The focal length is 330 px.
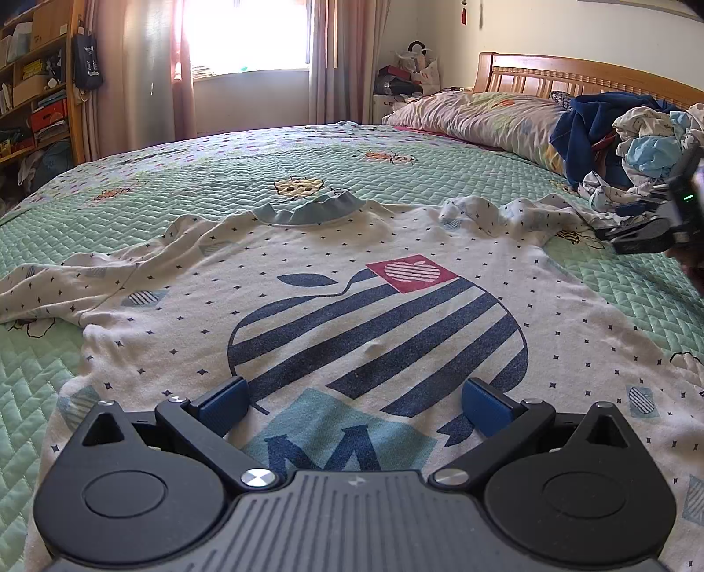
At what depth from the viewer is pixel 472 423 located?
130 millimetres

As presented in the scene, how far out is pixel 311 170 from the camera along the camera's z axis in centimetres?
53.2

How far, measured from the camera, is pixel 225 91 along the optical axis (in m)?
1.798

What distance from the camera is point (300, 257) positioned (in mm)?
254

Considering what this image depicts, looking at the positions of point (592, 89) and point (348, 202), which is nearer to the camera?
point (348, 202)

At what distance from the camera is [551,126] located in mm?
721

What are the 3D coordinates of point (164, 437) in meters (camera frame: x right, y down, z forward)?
(-0.057, 0.040, 0.081)

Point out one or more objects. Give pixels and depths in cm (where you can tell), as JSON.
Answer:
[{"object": "wooden headboard", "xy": [585, 75], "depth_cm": 89.8}, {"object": "pillow", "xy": [475, 114], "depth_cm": 101.4}, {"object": "green quilted bed", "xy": [220, 175]}, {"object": "white long-sleeved shirt", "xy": [352, 317], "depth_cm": 19.0}, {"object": "curtained window", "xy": [246, 35]}]

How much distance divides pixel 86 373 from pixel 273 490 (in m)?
0.141

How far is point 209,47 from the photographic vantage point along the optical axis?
165.6 cm

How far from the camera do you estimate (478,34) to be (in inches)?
57.70

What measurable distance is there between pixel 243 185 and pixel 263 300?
1.059ft

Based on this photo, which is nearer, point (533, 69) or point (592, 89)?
point (592, 89)

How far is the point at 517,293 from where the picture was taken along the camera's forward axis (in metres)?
0.217

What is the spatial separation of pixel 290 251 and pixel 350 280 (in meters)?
0.069

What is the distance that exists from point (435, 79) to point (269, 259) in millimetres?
2448

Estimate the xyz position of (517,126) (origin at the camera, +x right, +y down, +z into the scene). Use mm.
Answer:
(500, -549, 822)

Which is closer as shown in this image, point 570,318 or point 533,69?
point 570,318
